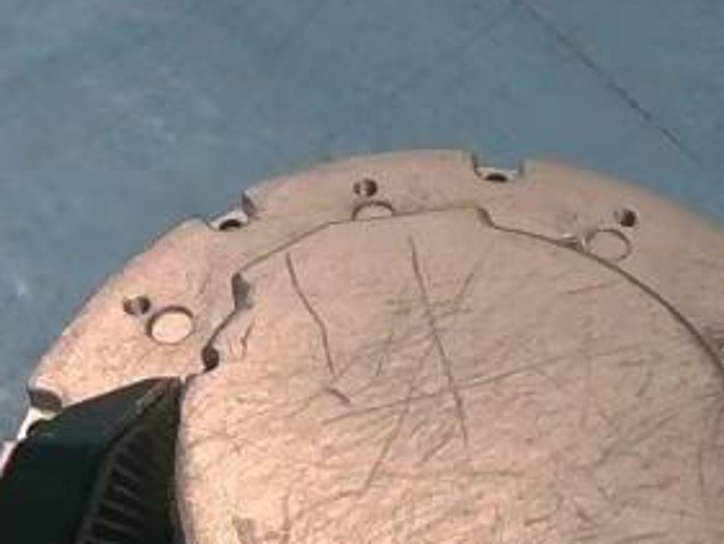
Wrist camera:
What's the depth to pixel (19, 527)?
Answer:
about 7.4 cm
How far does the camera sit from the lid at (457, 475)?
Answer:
about 9.4 cm
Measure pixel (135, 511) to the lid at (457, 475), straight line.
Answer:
about 2.9 cm
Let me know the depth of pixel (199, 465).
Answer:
about 9.5 cm
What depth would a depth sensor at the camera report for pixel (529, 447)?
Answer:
about 9.6 cm
